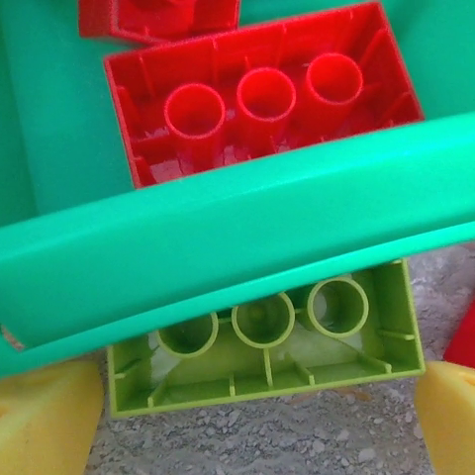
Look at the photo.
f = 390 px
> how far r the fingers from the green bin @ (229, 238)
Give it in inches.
The Euclidean distance from the gripper fingertips to the green bin @ (229, 238) is 1.9 in.
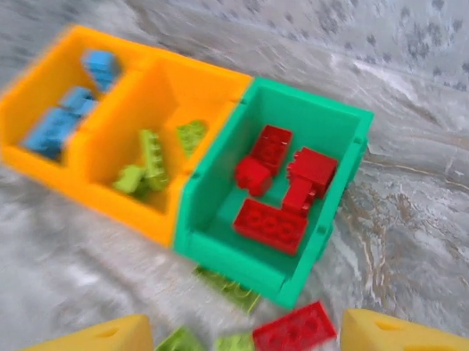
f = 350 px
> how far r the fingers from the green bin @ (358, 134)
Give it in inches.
The Euclidean distance from the gripper fingertips to the green bin @ (358, 134) is 9.7 in.
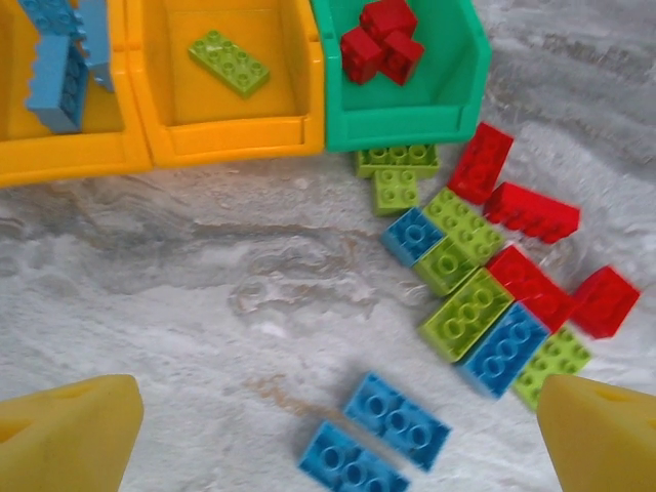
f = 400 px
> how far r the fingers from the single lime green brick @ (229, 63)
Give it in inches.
The Euclidean distance from the gripper fingertips to the single lime green brick @ (229, 63) is 12.3 in.
